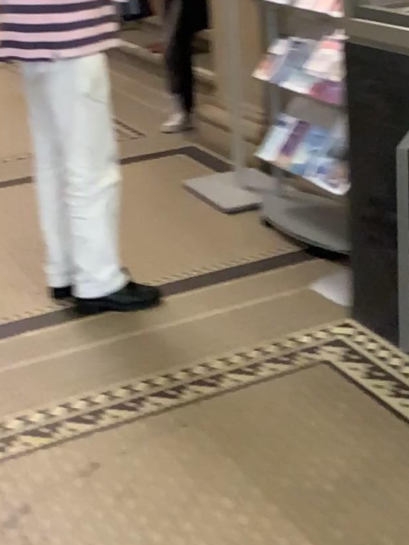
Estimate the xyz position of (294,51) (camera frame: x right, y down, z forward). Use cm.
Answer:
(35, -86, 412)

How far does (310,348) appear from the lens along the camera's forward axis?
3.31 metres

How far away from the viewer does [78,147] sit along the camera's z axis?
354 cm

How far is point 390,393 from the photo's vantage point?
9.86 feet

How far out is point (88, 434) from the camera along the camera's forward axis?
2.94 m

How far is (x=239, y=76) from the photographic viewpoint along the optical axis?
174 inches

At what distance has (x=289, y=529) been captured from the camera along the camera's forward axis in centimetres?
248

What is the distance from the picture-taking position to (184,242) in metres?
4.25

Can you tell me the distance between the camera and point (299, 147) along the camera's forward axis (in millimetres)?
4137

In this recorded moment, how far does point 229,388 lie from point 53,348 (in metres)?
0.65

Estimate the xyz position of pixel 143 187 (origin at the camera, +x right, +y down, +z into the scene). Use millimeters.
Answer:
(-280, -393, 4930)

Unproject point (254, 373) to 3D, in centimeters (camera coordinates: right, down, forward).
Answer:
(15, 29, 319)

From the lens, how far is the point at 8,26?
331 centimetres
